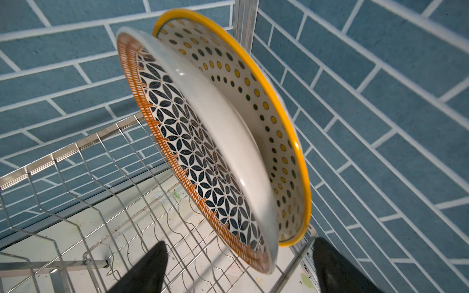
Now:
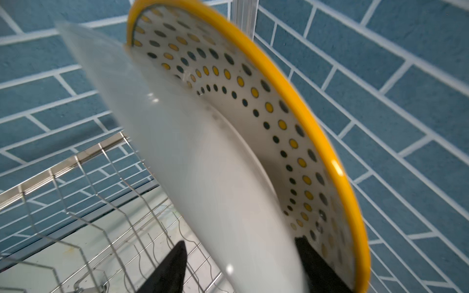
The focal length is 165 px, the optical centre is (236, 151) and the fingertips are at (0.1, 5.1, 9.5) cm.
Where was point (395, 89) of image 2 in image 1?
[368, 88]
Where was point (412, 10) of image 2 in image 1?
[381, 23]
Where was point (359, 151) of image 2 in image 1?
[341, 143]
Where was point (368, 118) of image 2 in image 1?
[347, 114]
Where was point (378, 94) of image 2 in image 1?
[355, 93]
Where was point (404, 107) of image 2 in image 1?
[375, 104]
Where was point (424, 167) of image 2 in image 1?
[391, 156]
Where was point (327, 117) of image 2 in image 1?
[315, 112]
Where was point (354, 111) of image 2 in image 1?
[336, 107]
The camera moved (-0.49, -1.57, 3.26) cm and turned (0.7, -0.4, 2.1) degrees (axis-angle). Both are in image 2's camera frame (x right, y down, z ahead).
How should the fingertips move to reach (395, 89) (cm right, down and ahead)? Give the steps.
Match in image 1: (368, 88)
Lens distortion: small
With the camera's turn undone = (368, 88) rotated by (-0.7, 0.4, -2.1) degrees = (367, 85)
Shift in x = 367 - 395 = -28 px
Pixels from centre = 367 - 236 = 131 px
Depth = (focal length * move right - pixels from centre * move ahead) / shift = (165 * (-0.49) - 131 * 3.26) / (-28) = (-80.85 - 427.06) / (-28) = -507.91 / (-28) = 18.1 cm
Right of the camera ~ 17.5 cm
Down from the camera ~ -6.4 cm
From the fingertips = (right, down, depth) - fingertips = (17.5, -6.4, 18.1) - (0.1, 5.1, 9.5) = (17.4, -11.5, 8.6) cm
Would closing now pinch that exact spot? no
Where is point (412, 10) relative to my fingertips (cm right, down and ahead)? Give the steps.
Match in image 1: (381, 23)
Lens distortion: small
With the camera's turn undone = (381, 23) rotated by (-0.7, 0.4, -2.1) degrees = (377, 20)
Shift in x = 377 - 412 = -35 px
Pixels from centre = 377 - 236 = 141 px
Depth = (focal length * move right - pixels from centre * move ahead) / shift = (165 * (-0.49) - 141 * 3.26) / (-35) = (-80.85 - 459.66) / (-35) = -540.51 / (-35) = 15.4 cm
Right of the camera ~ 16.5 cm
Down from the camera ~ -12.3 cm
From the fingertips = (right, down, depth) - fingertips = (16.5, -12.3, 15.4) - (0.1, 5.1, 9.5) = (16.4, -17.4, 5.9) cm
Would closing now pinch that exact spot? no
